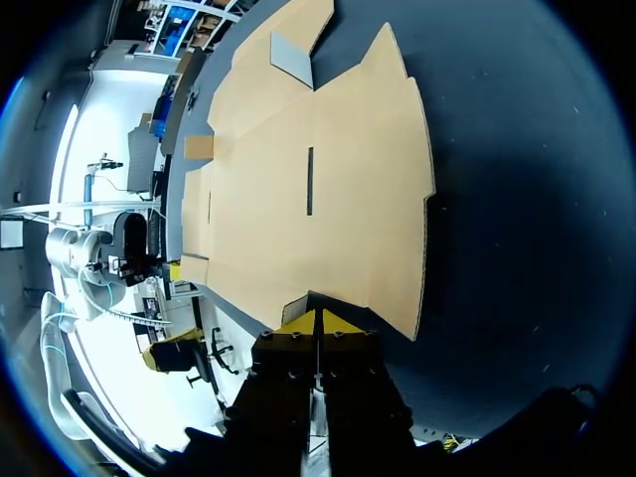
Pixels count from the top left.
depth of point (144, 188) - 2.05 metres
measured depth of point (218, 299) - 0.25 metres
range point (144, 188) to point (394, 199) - 3.19 metres
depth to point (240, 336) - 1.91 metres
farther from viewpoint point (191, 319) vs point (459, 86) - Point (191, 319)
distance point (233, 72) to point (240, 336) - 2.22 metres
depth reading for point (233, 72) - 0.24 metres
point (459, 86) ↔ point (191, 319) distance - 3.45 metres
